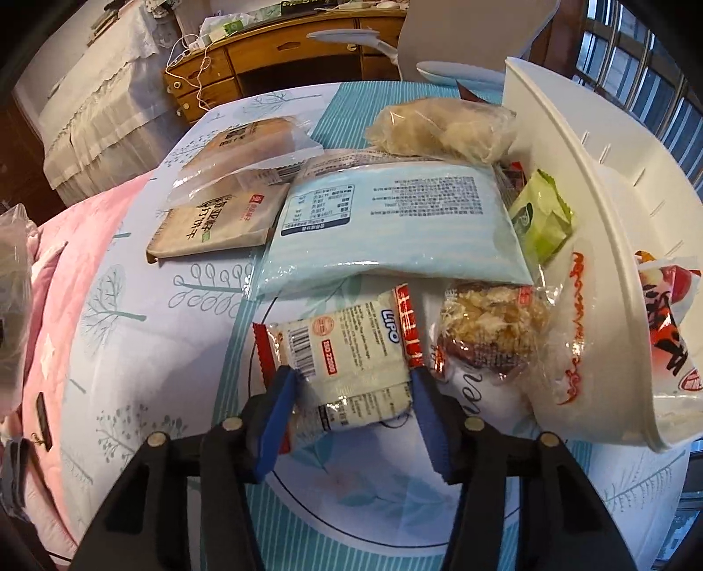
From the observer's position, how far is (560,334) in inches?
3.42

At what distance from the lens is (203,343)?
0.502 ft

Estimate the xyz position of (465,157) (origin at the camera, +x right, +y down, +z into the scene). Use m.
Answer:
(0.064, -0.082, 0.125)

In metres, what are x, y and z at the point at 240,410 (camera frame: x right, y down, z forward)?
(-0.064, 0.061, 0.135)

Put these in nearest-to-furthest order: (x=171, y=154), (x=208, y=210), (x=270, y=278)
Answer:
1. (x=270, y=278)
2. (x=208, y=210)
3. (x=171, y=154)

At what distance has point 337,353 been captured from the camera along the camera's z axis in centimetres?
12.9

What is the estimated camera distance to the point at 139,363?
152 mm

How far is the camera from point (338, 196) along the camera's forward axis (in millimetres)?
146

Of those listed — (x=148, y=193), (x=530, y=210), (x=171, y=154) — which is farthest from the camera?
(x=171, y=154)

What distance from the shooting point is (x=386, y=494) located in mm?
110

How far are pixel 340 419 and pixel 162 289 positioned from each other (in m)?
0.169

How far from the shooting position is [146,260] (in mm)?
191

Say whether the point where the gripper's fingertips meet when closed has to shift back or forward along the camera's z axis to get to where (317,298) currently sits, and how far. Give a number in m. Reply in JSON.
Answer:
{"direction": "forward", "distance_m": 0.028}

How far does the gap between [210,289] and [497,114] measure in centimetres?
21.9

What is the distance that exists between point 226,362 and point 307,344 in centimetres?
5.8

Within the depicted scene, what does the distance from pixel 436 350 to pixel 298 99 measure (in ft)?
1.148

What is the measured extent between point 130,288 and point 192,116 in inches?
47.26

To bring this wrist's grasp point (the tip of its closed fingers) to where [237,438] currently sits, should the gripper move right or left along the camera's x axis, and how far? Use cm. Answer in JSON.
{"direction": "left", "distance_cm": 3.6}

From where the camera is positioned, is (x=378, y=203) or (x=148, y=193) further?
(x=148, y=193)

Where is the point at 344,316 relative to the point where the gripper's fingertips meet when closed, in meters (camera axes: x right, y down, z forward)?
(-0.005, -0.029, 0.008)

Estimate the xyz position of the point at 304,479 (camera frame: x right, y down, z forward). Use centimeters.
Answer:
(-2.5, 9.2, 11.7)

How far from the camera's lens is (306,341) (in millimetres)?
133

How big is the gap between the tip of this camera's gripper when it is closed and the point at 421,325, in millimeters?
46

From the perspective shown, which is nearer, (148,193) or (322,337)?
(322,337)

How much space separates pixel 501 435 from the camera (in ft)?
0.220

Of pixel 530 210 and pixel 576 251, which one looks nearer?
pixel 576 251

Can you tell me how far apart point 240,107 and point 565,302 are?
1.459ft
